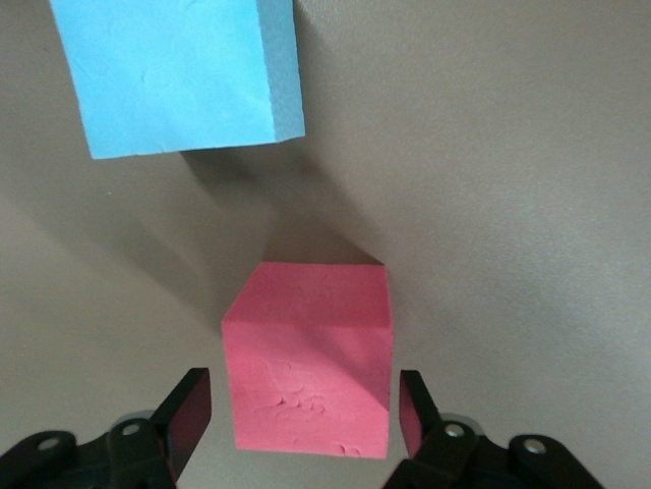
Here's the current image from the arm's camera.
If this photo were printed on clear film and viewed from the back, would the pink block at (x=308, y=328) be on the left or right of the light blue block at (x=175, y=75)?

left

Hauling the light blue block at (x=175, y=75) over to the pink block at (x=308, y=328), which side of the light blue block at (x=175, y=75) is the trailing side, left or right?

left

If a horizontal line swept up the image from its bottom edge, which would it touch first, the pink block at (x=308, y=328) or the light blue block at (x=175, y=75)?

the pink block

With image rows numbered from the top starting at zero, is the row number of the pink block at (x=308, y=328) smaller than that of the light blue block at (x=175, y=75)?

no

